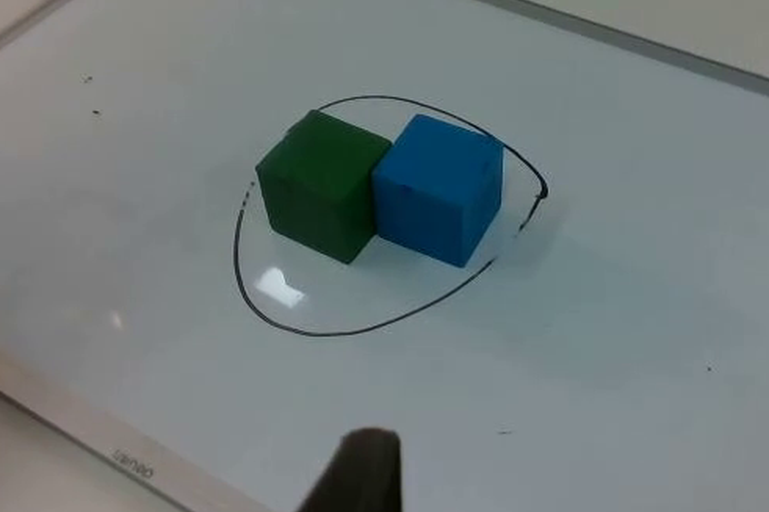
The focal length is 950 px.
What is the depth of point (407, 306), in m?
0.472
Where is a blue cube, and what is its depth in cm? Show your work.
Pixel: (437, 179)
Edges: (412, 249), (460, 127)
Apparent span = √((460 − 412)² + (249 − 127)²) = 131 px
Physical span ≈ 6.7 cm
Distance = focal length × physical span ÷ apparent span = 950 × 6.7 ÷ 131 = 48.6 cm
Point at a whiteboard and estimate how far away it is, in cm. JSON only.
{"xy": [678, 389], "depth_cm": 44.0}
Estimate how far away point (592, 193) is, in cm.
52.3
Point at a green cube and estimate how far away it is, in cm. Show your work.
Pixel: (315, 174)
Edges: (298, 241), (347, 123)
Apparent span = √((347 − 298)² + (241 − 123)²) = 128 px
Physical span ≈ 6.6 cm
Distance = focal length × physical span ÷ apparent span = 950 × 6.6 ÷ 128 = 49.0 cm
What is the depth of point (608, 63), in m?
0.599
